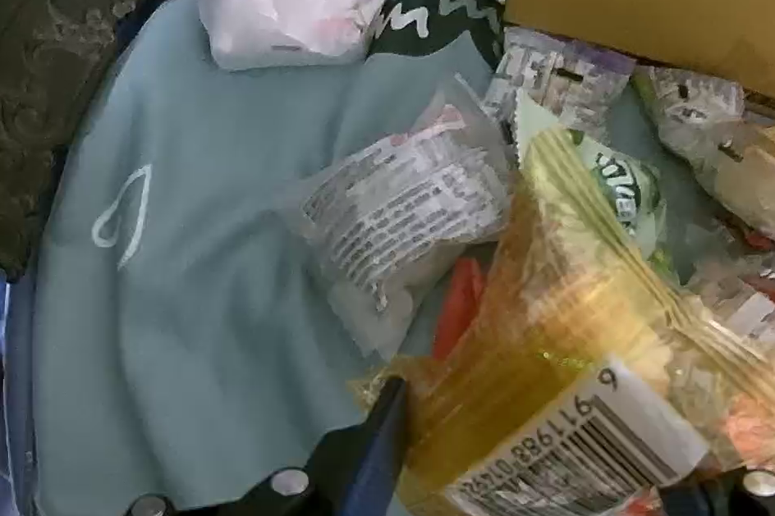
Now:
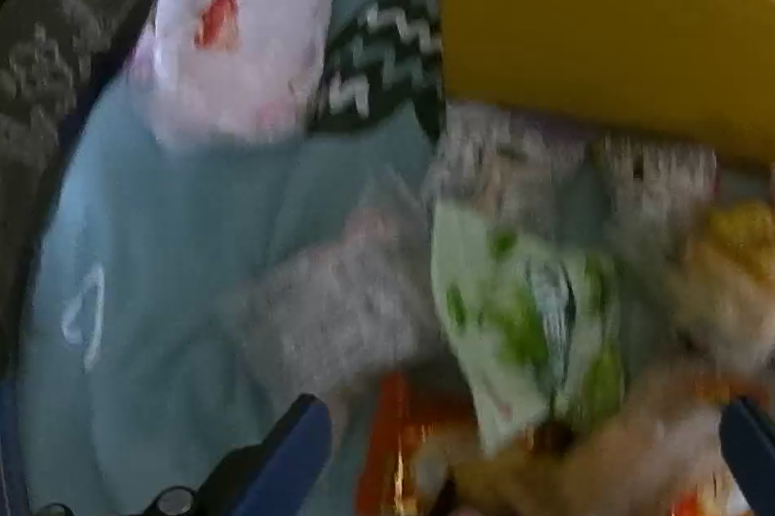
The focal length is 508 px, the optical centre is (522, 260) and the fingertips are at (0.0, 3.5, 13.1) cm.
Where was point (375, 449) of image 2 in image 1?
[443, 335]
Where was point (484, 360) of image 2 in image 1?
[561, 237]
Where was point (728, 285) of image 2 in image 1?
out of view
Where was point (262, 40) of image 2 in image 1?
out of view
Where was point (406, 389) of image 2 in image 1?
[479, 272]
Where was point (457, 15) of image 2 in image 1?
out of view
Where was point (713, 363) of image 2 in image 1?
[755, 264]
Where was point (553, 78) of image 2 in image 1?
[608, 8]
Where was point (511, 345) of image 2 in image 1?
[586, 223]
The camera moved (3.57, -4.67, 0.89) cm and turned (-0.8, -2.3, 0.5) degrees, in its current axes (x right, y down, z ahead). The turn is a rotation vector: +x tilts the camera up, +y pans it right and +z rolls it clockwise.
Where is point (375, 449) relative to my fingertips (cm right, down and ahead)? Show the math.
Match in image 1: (443, 335)
Lens distortion: too large to triangulate
Depth by eye ~ 17.4 cm
Right of the camera ~ -5.5 cm
Down from the camera ~ 7.0 cm
From the fingertips = (right, down, depth) - fingertips = (-5.5, 7.0, 17.4) - (0.0, 3.5, 13.1) = (-5.5, 3.5, 4.3) cm
Between the fingers? no
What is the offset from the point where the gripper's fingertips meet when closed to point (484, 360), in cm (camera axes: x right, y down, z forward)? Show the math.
Match in image 1: (561, 237)
Lens distortion: small
Corrected for the turn = (561, 237) rotated by (0.8, 2.3, -0.5) degrees = (581, 229)
Disparity in y = 229 - 360 = -131 px
Pixels from centre = 229 - 260 = -31 px
Depth = (focal length * move down - pixels from centre * move ahead) / disparity = (508 * (-4.67) - (-31) * 0.89) / (-131) = (-2372.36 - (-27.59)) / (-131) = -2344.77 / (-131) = 17.9 cm
Right of the camera = (x - centre x) * depth / focal length = (484 - 522) * 17.9 / 508 = -1.3 cm
Down from the camera = (y - centre y) * depth / focal length = (360 - 260) * 17.9 / 508 = 3.5 cm
From the fingertips = (right, down, depth) - fingertips = (-1.3, 3.5, 17.9) - (0.0, 3.5, 13.1) = (-1.3, 0.0, 4.8) cm
Between the fingers? no
